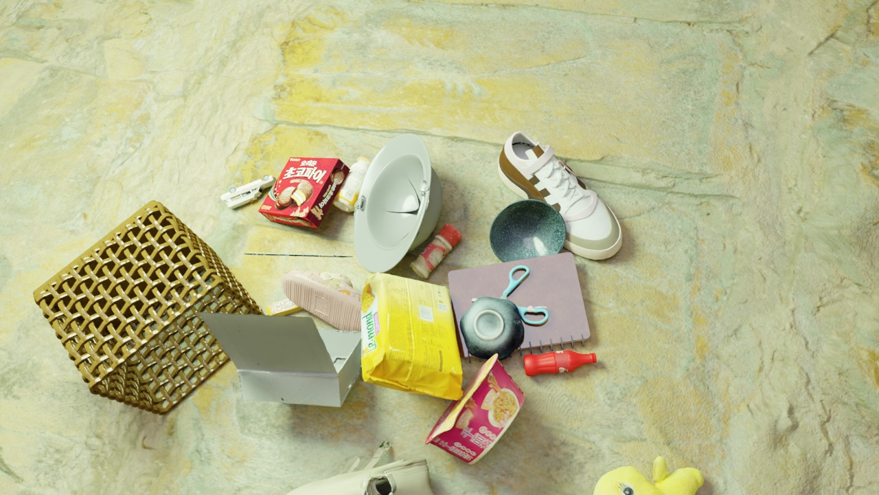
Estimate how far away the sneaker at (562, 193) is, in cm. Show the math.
Edge pixels: (505, 141), (614, 255)
Actual size across the view: about 28.5 cm
Size in pixels = sqrt((614 - 505)^2 + (255 - 141)^2) = 158 px
Focal length: about 630 px
Depth = focal length * actual size / size in pixels = 630 * 28.5 / 158 = 113.6 cm
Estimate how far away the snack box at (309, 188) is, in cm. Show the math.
Edge pixels: (323, 157), (286, 225)
Actual size across the view: about 14.9 cm
Size in pixels = sqrt((323 - 286)^2 + (225 - 157)^2) = 77 px
Depth = focal length * actual size / size in pixels = 630 * 14.9 / 77 = 121.9 cm
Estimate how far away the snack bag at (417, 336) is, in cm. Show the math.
Edge pixels: (411, 278), (411, 392)
Actual size across the view: about 18.4 cm
Size in pixels = 392 - 278 = 114 px
Depth = focal length * actual size / size in pixels = 630 * 18.4 / 114 = 101.7 cm
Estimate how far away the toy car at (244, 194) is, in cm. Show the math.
Edge pixels: (221, 199), (275, 178)
Actual size across the view: about 11.8 cm
Size in pixels = sqrt((275 - 221)^2 + (199 - 178)^2) = 58 px
Depth = focal length * actual size / size in pixels = 630 * 11.8 / 58 = 128.2 cm
